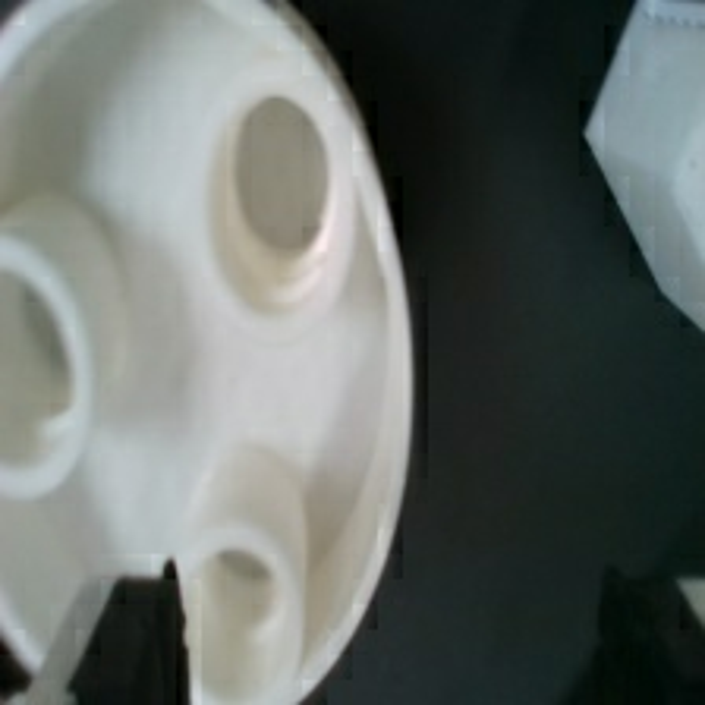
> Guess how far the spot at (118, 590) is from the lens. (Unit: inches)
About 3.0 inches
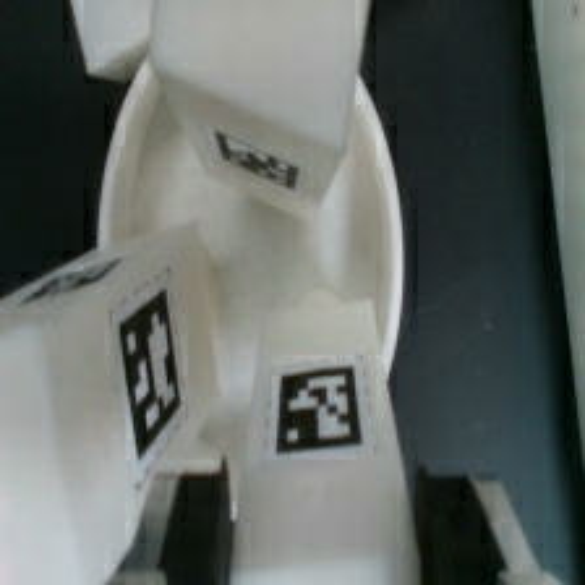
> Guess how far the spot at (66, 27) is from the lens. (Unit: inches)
About 5.9 inches
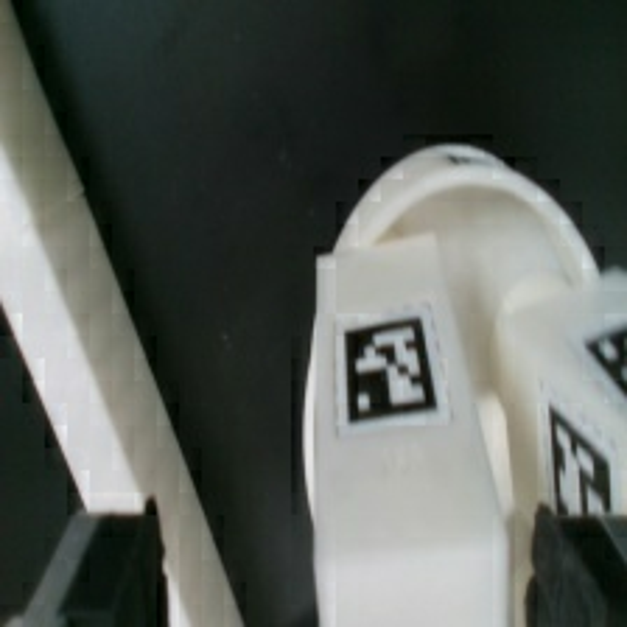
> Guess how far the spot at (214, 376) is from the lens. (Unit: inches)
About 7.1 inches
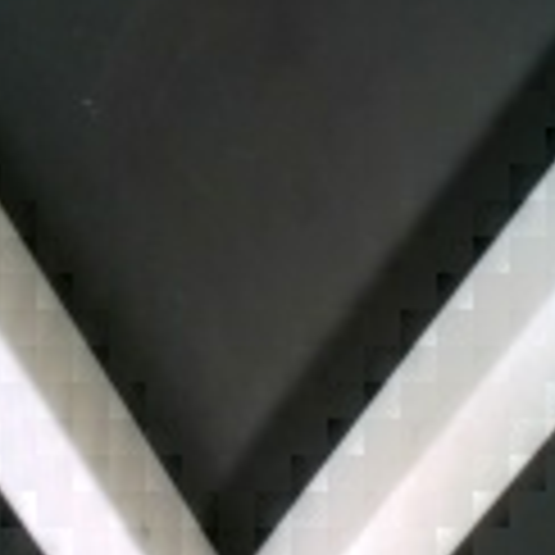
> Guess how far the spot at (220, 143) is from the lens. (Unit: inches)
About 8.2 inches
